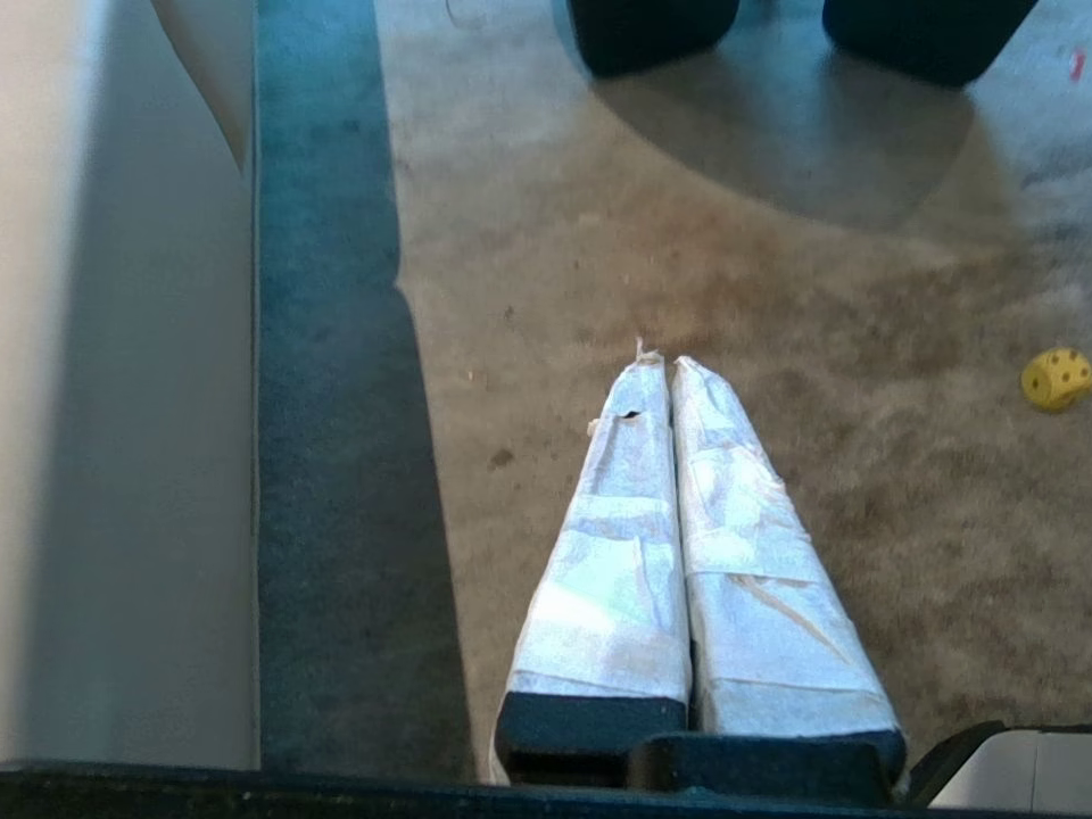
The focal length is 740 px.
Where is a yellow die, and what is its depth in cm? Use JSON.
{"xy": [1058, 377], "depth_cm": 76.9}
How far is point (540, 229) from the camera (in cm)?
93.1
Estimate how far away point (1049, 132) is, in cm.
100.9
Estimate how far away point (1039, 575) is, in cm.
71.8
